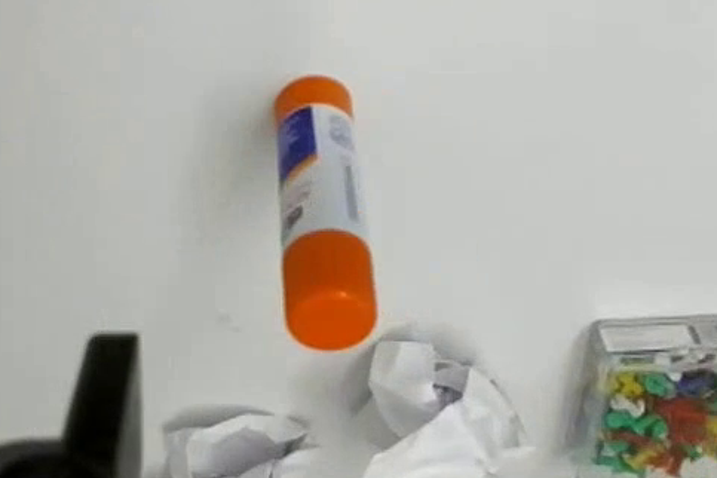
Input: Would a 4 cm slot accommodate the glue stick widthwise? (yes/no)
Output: Yes.
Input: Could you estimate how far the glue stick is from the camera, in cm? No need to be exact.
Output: 33
